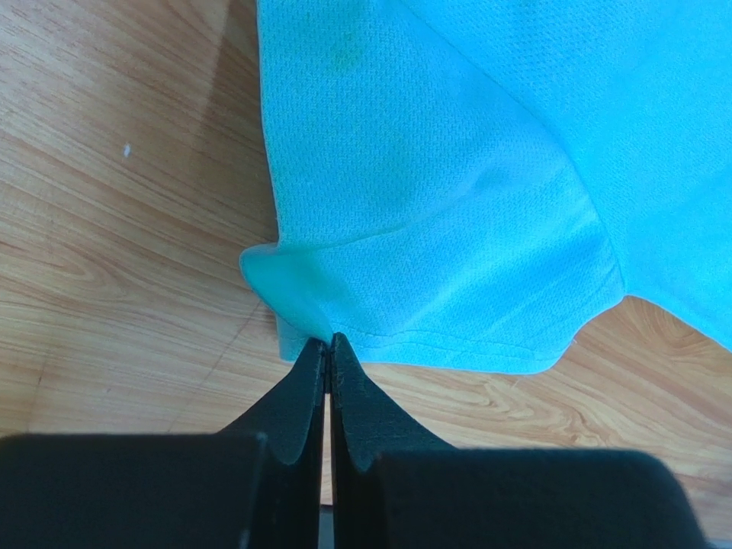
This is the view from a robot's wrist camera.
(1) From where the camera is, is the spot at (552, 432) the more distant one compared to the spot at (271, 422)?
A) Yes
B) No
Solution: A) Yes
(2) How far away does the spot at (715, 36) sit from the point where this was shot?
A) 79.1 cm
B) 28.2 cm
C) 47.2 cm
D) 16.9 cm
Solution: D) 16.9 cm
(3) what is distance of the spot at (140, 245) to the camera
A) 13.2 cm
B) 21.2 cm
Solution: A) 13.2 cm
